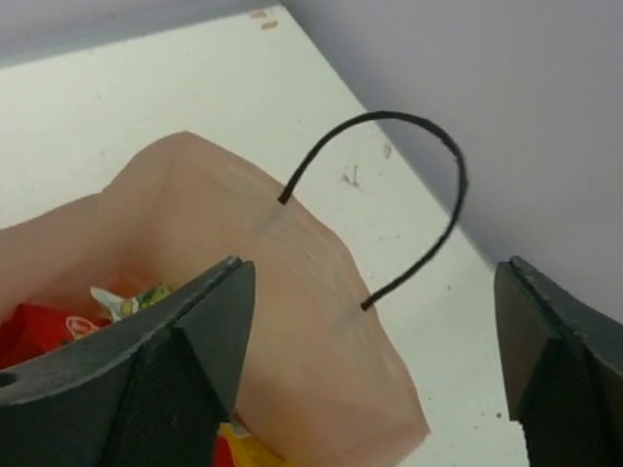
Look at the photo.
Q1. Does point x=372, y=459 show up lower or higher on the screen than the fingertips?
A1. lower

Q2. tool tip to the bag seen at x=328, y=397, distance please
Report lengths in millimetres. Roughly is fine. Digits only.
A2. 245

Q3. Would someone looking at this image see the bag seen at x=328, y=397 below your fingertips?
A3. yes

